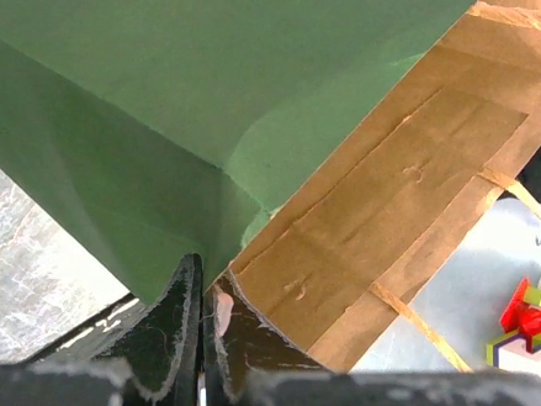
**Question:** Who's farther from the camera here, pixel (x=274, y=107) or pixel (x=56, y=314)?
**Answer:** pixel (x=56, y=314)

**Question:** Say the depth of pixel (x=281, y=156).
**Answer:** 115mm

**Question:** i need the depth for pixel (x=329, y=136)
**Answer:** 120mm

**Question:** Ranking pixel (x=89, y=146) and pixel (x=194, y=336) by distance from the camera, which comes out farther?
**Answer:** pixel (x=89, y=146)

